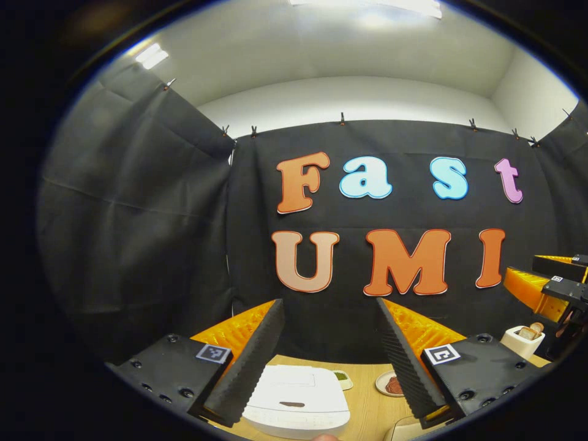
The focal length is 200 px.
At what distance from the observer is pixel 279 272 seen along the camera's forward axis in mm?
893

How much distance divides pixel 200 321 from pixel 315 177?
964 mm

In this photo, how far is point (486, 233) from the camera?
0.486m

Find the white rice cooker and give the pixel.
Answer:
(295, 401)

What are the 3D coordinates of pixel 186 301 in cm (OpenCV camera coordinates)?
(-48.7, 38.5, 69.8)

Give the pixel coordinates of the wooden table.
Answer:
(369, 410)

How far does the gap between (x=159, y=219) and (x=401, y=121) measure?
1.259m

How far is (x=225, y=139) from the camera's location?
1104mm

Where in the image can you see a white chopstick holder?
(522, 340)

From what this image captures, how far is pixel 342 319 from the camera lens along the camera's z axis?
2.365 feet

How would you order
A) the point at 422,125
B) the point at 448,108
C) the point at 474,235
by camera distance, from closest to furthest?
the point at 474,235 < the point at 422,125 < the point at 448,108

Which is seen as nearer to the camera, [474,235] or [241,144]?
[474,235]

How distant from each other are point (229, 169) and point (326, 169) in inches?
24.26

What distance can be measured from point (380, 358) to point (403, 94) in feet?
7.537

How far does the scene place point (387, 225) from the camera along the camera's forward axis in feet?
2.330

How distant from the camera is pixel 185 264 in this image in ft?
2.425

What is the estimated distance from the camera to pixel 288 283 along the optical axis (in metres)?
0.861

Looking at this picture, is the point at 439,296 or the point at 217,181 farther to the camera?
the point at 217,181

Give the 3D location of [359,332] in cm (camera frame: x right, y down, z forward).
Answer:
(25.6, 54.7, 67.2)

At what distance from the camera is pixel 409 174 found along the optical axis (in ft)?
2.357
